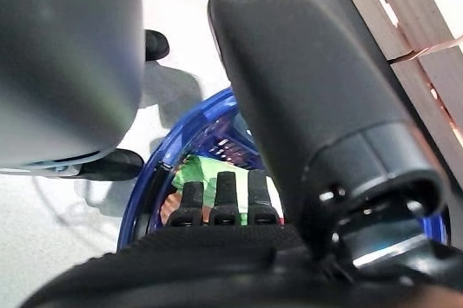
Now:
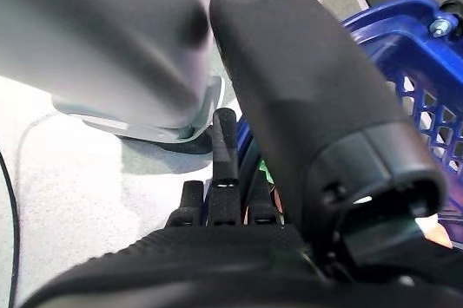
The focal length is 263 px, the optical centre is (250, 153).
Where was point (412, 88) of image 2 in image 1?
hidden
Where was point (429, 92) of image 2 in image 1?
hidden
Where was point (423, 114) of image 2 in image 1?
hidden
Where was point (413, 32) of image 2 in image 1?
hidden
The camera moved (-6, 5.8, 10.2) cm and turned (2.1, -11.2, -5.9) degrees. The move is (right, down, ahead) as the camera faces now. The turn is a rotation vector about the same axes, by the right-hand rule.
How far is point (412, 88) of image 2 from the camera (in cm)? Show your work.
Match in image 1: hidden, so can't triangulate
Estimated depth ≈ 28.2 cm
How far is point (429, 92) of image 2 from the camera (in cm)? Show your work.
Match in image 1: hidden, so can't triangulate
Estimated depth ≈ 26.3 cm
